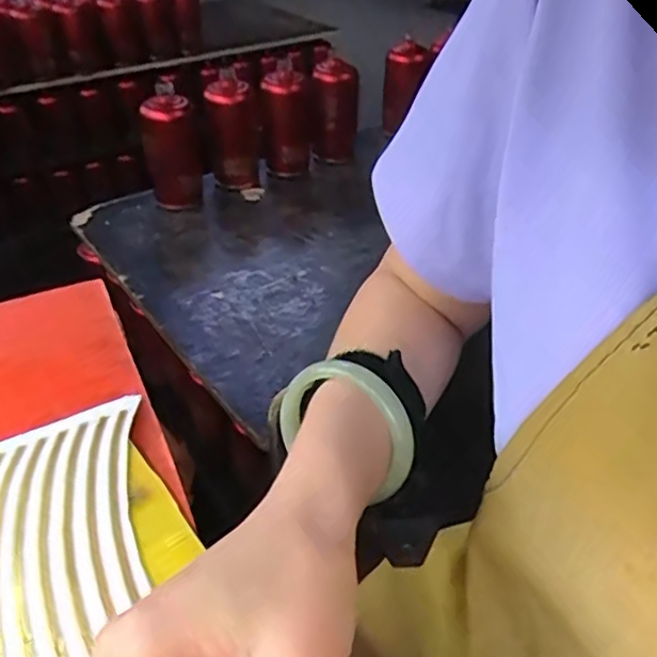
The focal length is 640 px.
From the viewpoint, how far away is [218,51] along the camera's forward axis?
2.25 m

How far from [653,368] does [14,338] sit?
1.538 ft

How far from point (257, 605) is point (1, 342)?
0.39 meters

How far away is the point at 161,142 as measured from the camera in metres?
1.11

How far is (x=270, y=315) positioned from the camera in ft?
2.73

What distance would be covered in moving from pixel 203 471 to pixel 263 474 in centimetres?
7.0

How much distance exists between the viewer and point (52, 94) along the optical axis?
188.5cm

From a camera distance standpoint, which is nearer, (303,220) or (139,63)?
(303,220)

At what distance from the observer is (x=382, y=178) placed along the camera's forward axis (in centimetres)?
35.0

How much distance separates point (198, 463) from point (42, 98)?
152.8 cm

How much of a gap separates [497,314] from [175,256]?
2.465ft

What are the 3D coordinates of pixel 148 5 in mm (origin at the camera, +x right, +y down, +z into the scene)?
(-569, -1021, 2025)

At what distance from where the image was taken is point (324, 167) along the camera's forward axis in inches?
50.57

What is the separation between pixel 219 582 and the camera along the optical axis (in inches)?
8.21

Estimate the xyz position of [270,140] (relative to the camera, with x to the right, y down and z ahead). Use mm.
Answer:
(-106, -344, 1169)

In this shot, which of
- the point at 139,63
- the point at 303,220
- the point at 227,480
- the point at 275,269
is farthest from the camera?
the point at 139,63

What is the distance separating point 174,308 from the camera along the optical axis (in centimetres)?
84.5

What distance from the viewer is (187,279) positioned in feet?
2.98

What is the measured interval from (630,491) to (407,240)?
174 millimetres

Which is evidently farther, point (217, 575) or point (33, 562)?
point (33, 562)

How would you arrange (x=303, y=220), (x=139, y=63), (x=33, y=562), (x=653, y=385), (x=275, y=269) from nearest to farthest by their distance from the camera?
1. (x=653, y=385)
2. (x=33, y=562)
3. (x=275, y=269)
4. (x=303, y=220)
5. (x=139, y=63)

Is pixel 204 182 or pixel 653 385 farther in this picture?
pixel 204 182

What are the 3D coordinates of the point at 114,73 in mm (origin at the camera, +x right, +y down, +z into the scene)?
(-698, -833, 2088)
